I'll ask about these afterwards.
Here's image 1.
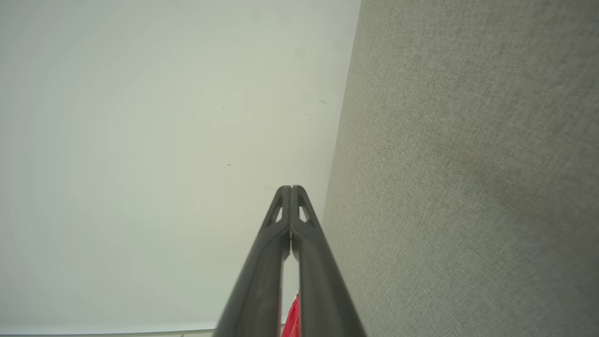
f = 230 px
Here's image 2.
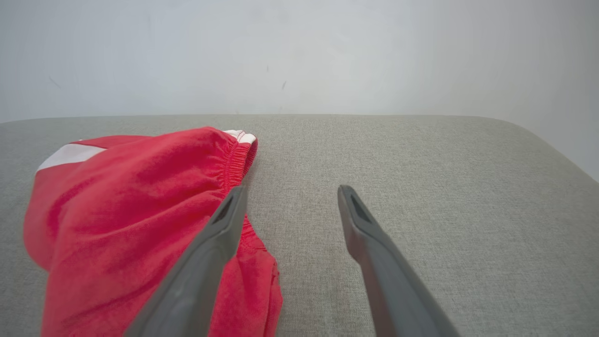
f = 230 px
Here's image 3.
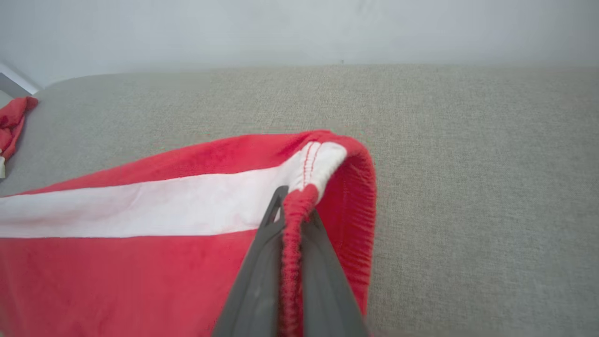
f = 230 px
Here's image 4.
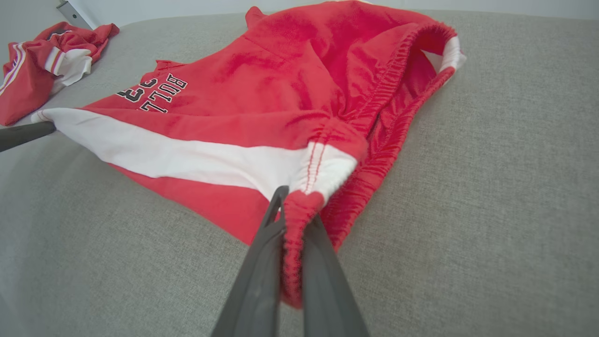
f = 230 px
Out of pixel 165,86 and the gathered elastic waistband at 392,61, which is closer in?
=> The gathered elastic waistband at 392,61, I think.
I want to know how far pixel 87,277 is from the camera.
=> Close to 15.9 centimeters.
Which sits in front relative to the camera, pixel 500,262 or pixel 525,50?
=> The nearer one is pixel 500,262.
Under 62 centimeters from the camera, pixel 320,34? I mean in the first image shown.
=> yes
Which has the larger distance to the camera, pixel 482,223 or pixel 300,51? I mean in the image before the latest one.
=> That would be pixel 300,51.
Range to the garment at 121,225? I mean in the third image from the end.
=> 14.0 centimeters.
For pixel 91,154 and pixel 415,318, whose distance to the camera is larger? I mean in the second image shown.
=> Pixel 91,154 lies farther out.
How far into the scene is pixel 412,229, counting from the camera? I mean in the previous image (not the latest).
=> 14.6 centimeters from the camera.
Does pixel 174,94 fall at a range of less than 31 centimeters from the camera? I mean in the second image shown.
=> no
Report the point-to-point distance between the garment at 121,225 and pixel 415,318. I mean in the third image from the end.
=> Approximately 16.2 centimeters.
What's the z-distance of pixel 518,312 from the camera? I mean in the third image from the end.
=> Its depth is about 13.9 centimeters.
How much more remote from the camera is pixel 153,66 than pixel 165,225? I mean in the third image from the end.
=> The gap is 33.1 centimeters.
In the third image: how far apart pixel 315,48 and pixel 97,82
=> About 35.2 centimeters.
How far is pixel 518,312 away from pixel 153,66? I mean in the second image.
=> About 64.3 centimeters apart.
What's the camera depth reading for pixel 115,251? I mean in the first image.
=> Its depth is about 77.1 centimeters.
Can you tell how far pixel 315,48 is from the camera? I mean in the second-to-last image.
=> Looks like 38.5 centimeters.
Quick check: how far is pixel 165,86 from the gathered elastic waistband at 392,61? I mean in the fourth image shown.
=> That's roughly 19.7 centimeters.
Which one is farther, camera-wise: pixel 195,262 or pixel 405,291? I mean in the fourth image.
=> Probably pixel 195,262.
